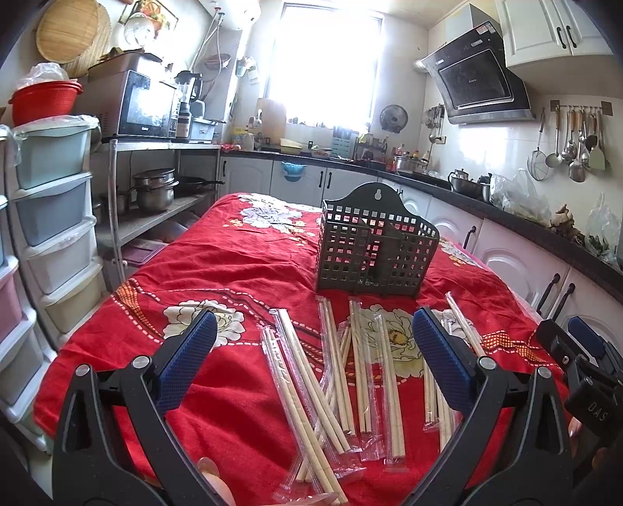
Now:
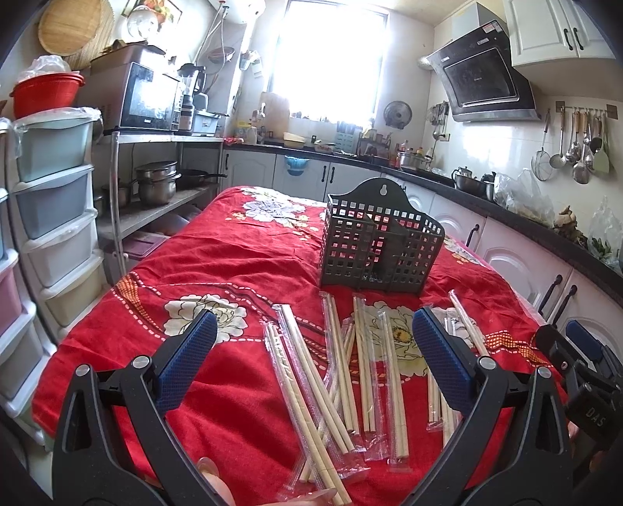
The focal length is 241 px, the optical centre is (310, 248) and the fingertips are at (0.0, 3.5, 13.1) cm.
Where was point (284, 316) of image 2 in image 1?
[281, 320]
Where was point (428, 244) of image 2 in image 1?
[424, 247]
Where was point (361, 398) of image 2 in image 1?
[357, 399]
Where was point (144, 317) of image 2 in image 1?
[144, 322]
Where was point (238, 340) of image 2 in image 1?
[235, 344]
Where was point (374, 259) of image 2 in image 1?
[370, 262]
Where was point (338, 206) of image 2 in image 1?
[333, 212]
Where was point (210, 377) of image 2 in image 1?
[208, 380]
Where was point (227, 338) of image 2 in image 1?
[225, 342]
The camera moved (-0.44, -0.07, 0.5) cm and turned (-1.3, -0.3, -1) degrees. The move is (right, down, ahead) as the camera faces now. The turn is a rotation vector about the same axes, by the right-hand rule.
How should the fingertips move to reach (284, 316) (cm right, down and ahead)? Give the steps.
Match in image 1: (281, 320)
Lens distortion: small
Corrected for the turn = (281, 320) rotated by (1.3, 0.3, 1) degrees = (281, 314)
Parallax in x = 281 - 284 = -3 px, too small to triangulate
Depth ≈ 27.0 cm
Right of the camera ≈ -3.1 cm
Down from the camera ≈ 7.9 cm
From the fingertips = (right, down, depth) - fingertips = (-3.1, 7.9, 27.0) - (0.0, 3.5, 13.1) = (-3.1, 4.4, 13.9) cm
Between the fingers? no
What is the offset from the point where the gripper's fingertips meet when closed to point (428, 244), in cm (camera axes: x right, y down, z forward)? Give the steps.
Match in image 1: (424, 247)
Lens distortion: small
Corrected for the turn = (424, 247) rotated by (1.3, 0.3, 1) degrees = (426, 244)
Parallax in x = 426 - 428 = -2 px, too small to triangulate
Depth ≈ 32.5 cm
Right of the camera ≈ 17.4 cm
Down from the camera ≈ -0.6 cm
From the fingertips = (right, down, depth) - fingertips = (17.4, -0.6, 32.5) - (0.0, 3.5, 13.1) = (17.4, -4.1, 19.4) cm
Between the fingers? no
